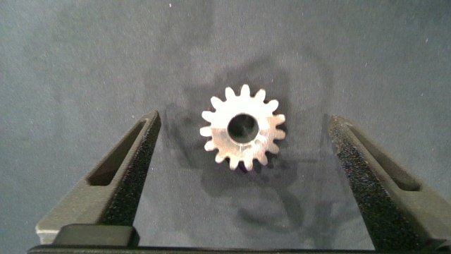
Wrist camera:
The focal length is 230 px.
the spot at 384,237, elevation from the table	6.6 centimeters.
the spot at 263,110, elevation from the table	2.5 centimeters.
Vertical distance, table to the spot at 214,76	0.0 centimeters.
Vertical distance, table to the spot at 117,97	0.0 centimeters.
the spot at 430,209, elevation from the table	7.3 centimeters.
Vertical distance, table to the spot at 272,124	2.5 centimeters.
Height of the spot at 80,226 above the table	8.2 centimeters.
